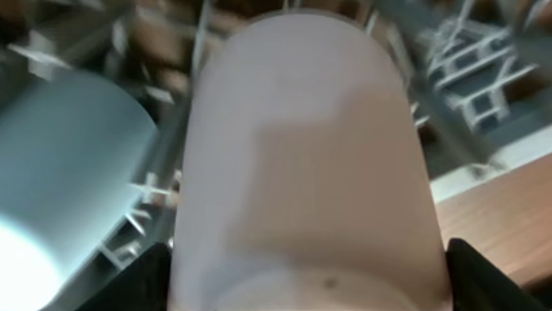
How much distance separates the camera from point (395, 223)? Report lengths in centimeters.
7.8 cm
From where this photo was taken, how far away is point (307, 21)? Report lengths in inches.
4.3 in
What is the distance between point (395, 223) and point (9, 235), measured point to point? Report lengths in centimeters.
12.4 cm
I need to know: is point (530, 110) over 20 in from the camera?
no
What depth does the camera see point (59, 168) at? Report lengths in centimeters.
16.0 cm
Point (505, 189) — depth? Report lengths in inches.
10.3 in
